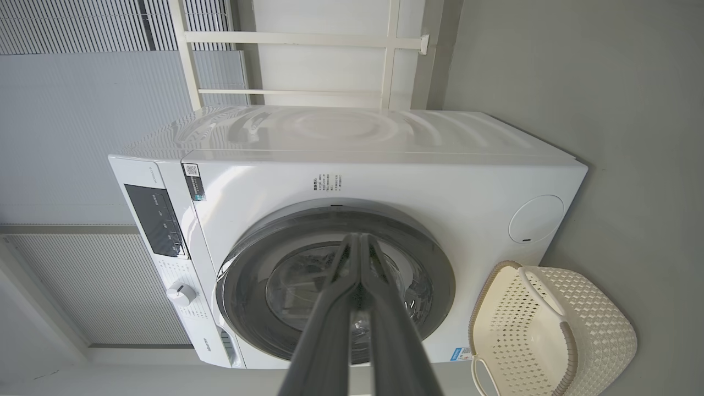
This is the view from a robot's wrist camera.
[request] How far is the door at (440, 286) from me, looking through this camera in centimeters?
[reply] 49.8
[request] The white railing at (308, 38) vs the point at (212, 357): how much deeper into the scene is the first in centimeters?
[reply] 32.1
[request] Compared with the point at (92, 198), is the point at (316, 236) farther from the camera? Answer yes or no.
[reply] No.
[request] hey which is further back, the point at (312, 263) or the point at (77, 231)
[reply] point at (77, 231)
[request] Given the point at (196, 188) and the point at (61, 170), return the one closer to the camera.
[reply] point at (196, 188)
[request] Checking: how far is the white railing at (308, 38) from the point at (196, 188) in centimeters?
[reply] 81.2
